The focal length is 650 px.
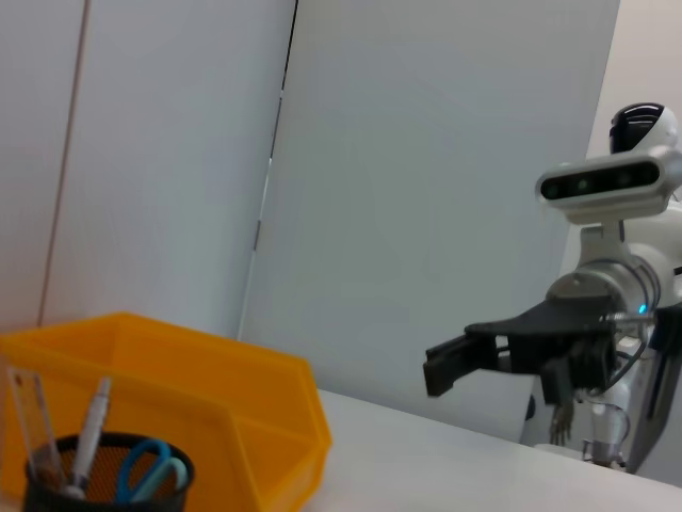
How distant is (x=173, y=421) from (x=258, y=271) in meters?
0.497

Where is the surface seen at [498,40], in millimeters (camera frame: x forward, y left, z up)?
(777, -195, 260)

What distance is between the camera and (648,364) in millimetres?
1887

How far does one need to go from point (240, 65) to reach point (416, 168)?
249mm

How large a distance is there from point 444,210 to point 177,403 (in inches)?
19.63

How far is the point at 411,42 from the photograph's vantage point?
2.645 ft

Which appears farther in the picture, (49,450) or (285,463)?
(285,463)

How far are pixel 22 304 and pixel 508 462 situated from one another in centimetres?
51.1

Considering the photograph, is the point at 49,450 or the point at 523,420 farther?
the point at 523,420

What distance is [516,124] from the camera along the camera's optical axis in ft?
2.570

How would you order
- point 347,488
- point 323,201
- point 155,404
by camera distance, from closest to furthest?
point 155,404 < point 347,488 < point 323,201

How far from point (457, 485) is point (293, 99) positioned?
51.8cm

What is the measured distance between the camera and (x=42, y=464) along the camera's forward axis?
305 mm

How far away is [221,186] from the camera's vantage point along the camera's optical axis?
76.3cm

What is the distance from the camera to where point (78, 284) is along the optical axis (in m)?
0.559

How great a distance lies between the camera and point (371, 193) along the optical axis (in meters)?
0.844

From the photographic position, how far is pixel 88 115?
524mm

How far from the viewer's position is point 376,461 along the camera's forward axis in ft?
2.130

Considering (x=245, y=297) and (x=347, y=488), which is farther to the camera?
(x=245, y=297)

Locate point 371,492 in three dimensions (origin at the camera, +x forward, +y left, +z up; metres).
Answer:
(0.580, -0.034, -0.208)

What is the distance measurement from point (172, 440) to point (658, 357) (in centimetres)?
179.8

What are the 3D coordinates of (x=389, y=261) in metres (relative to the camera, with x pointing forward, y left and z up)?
(0.845, -0.073, -0.005)

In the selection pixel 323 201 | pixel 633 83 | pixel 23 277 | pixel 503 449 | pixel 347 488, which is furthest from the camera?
pixel 633 83
